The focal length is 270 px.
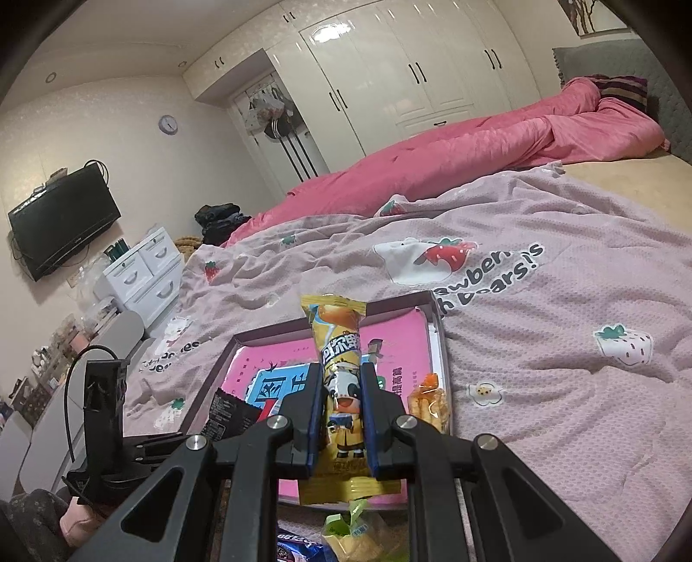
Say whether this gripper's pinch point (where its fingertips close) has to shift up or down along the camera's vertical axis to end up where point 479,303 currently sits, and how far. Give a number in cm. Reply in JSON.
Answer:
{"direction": "up", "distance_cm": 3.5}

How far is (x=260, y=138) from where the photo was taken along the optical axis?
2.819 m

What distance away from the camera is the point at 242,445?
0.066 metres

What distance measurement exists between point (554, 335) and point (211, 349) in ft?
1.642

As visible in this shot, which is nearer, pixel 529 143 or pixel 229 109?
pixel 529 143

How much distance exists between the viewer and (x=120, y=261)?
3.530 ft

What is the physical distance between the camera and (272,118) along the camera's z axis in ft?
8.562

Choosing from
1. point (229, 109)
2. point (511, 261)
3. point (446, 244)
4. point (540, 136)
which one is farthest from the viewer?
point (229, 109)

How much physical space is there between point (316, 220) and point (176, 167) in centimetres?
213.5

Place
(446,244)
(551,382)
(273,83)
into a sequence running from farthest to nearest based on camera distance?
(273,83)
(446,244)
(551,382)

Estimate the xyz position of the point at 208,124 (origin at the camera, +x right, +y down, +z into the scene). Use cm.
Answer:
(-154.0, -203.1, 224.3)

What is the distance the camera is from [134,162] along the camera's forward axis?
141.0 centimetres

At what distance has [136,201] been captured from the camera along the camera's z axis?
145.0 centimetres

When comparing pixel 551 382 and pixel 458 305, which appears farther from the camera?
pixel 458 305

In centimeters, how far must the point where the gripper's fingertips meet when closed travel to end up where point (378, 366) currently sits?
15.0

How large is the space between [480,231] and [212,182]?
2698 mm

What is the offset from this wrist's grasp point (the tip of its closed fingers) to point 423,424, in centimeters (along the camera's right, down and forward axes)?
(2.5, 0.3, -5.3)

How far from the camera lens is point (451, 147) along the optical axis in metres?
0.608

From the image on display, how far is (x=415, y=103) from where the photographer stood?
1.881m

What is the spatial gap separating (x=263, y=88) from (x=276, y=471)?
11.989 ft

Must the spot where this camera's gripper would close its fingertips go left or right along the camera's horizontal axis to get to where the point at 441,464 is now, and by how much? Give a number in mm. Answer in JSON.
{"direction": "right", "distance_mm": 26}

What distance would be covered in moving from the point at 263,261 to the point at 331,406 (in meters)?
0.575

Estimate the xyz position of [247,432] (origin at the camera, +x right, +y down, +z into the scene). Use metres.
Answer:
(-0.030, 0.041, 0.073)

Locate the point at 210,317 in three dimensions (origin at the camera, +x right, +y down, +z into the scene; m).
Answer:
(-0.281, 0.032, 0.515)

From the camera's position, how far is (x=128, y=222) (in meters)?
1.384

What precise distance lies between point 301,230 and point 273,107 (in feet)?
9.696

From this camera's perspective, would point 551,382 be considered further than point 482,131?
No
